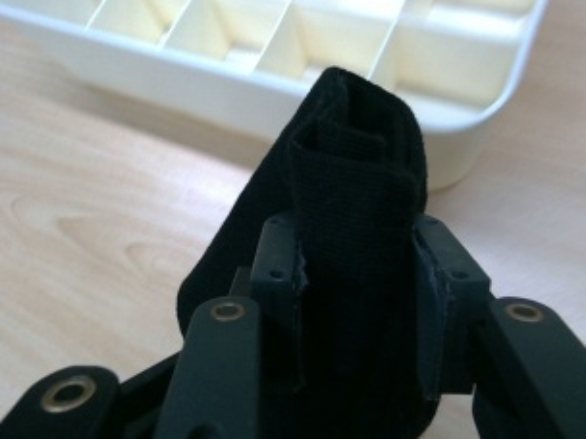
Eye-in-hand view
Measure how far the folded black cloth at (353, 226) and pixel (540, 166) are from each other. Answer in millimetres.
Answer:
164 millimetres
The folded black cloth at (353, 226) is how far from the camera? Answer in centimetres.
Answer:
8.7 centimetres
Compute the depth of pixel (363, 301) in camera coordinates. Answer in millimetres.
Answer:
90 millimetres
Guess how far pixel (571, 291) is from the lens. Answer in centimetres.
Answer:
18.3 centimetres
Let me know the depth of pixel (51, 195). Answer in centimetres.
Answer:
27.9 centimetres
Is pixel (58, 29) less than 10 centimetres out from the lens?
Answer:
No
